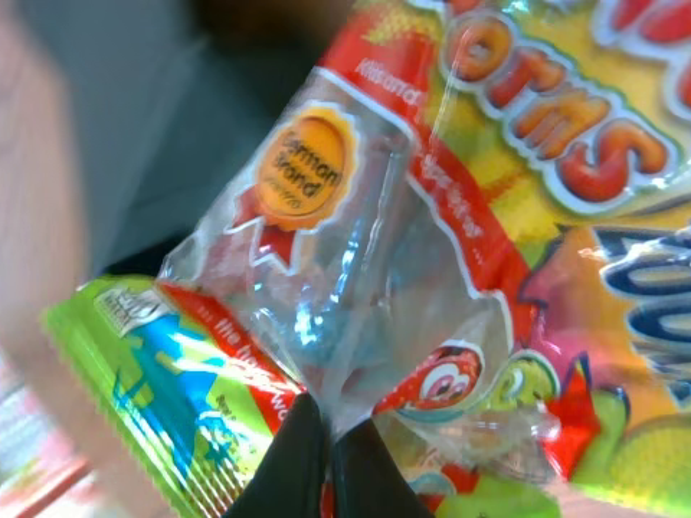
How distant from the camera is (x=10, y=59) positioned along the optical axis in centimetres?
39.9

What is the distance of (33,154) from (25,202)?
8.5 cm

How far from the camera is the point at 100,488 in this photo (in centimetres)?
100.9

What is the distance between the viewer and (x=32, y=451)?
0.99 m

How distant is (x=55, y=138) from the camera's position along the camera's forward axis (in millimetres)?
413

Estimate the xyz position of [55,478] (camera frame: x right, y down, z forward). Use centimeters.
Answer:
(-63.8, 48.3, 98.6)

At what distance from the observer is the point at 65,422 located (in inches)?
30.41

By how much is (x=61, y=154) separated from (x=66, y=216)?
7.2 centimetres

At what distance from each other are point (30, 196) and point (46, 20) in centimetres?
21.5

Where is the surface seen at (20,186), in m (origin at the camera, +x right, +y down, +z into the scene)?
(-0.359, -0.081, 0.494)

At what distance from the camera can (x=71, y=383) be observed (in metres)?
0.67

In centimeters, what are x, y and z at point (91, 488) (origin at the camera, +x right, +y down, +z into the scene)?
(-56.7, 51.3, 100.6)

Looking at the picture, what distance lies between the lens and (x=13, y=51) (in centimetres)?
39.0

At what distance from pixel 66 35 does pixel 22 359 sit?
0.64 m

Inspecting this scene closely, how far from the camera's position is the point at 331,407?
0.274 ft

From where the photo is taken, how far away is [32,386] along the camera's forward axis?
80.0 cm
